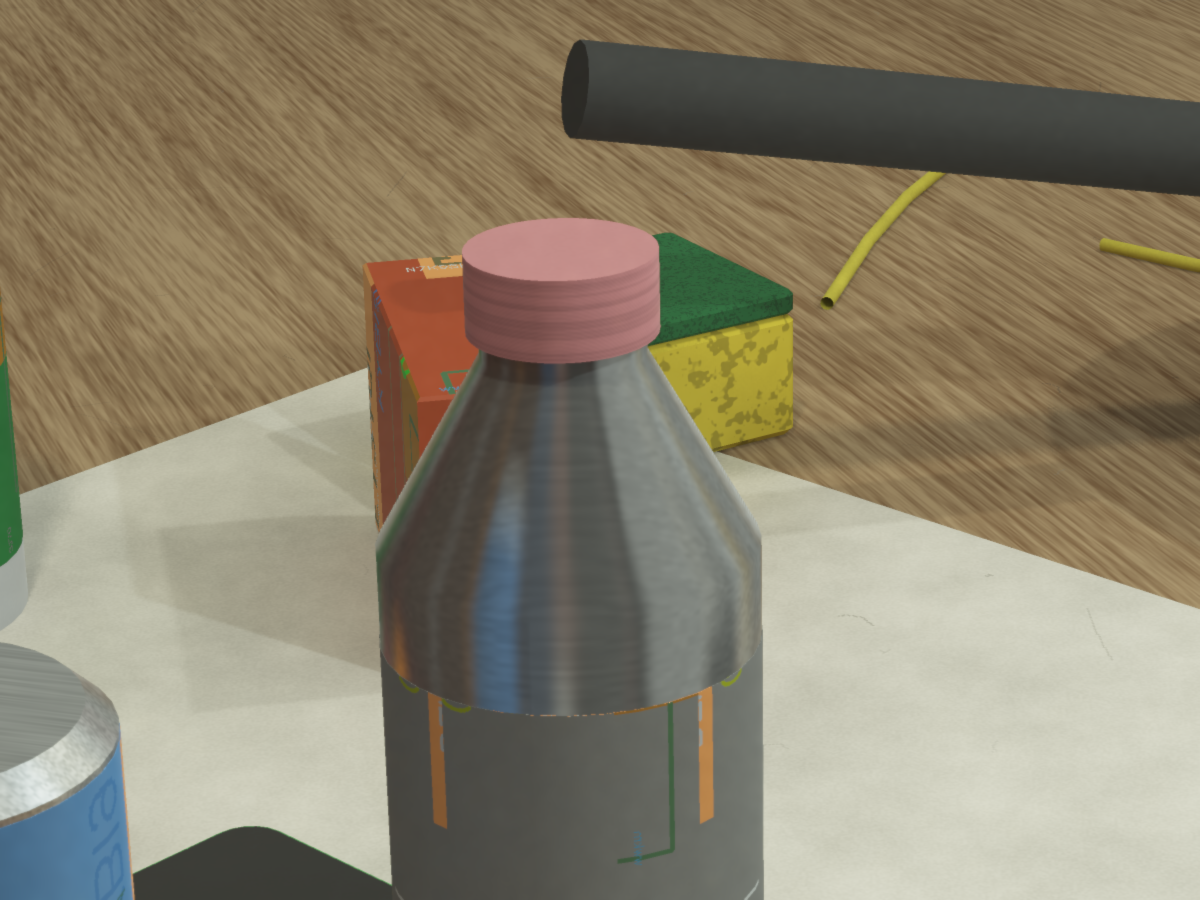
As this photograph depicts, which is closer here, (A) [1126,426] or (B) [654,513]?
(B) [654,513]

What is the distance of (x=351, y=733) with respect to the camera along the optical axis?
0.72 metres

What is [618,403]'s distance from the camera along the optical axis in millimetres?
516

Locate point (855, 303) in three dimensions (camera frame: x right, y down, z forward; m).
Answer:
(0.072, -0.041, 0.966)

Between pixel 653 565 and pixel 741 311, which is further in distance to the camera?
pixel 741 311

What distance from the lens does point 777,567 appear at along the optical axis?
2.615 ft

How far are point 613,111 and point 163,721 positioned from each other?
0.17m

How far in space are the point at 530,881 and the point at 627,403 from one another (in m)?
0.08

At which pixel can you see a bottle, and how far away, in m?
(570,604), 0.510 m

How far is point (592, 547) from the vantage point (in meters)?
0.51

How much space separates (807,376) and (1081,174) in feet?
0.47

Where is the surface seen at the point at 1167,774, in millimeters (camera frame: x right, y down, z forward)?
(116, 66, 697)

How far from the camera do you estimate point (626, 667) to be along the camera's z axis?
514mm

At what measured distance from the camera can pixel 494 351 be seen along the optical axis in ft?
1.69

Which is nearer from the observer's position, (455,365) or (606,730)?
(606,730)

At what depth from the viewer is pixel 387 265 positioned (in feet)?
2.62

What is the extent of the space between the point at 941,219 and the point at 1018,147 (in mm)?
255

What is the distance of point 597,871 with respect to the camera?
525 millimetres
